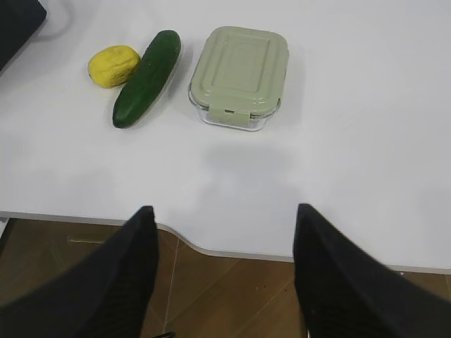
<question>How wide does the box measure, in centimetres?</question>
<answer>about 10.5 cm</answer>
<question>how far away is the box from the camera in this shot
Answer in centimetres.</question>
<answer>about 39.5 cm</answer>
